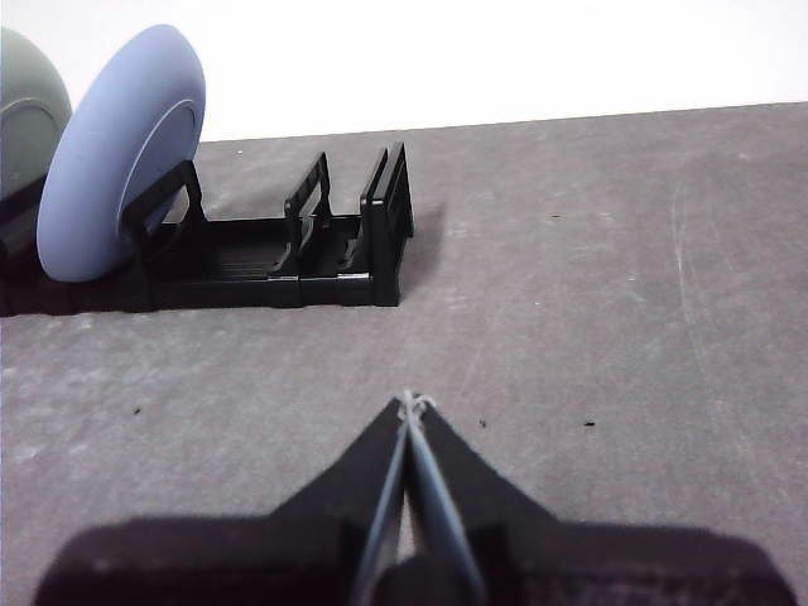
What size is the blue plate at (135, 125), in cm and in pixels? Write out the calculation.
Actual size ≈ 18.1 cm
Opposite edges: (48, 273), (189, 44)
Size in the image = sqrt((189 - 48)^2 + (273 - 44)^2) = 269 px
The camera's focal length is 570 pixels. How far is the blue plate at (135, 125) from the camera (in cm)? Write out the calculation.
Distance from the camera = focal length * actual size / size in the image = 570 * 18.1 / 269 = 38.4 cm
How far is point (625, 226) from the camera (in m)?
0.458
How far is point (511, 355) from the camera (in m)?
0.337
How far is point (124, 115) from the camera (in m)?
0.341
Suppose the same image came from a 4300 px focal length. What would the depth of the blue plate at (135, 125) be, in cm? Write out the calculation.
Distance from the camera = focal length * actual size / size in the image = 4300 * 18.1 / 269 = 289.3 cm
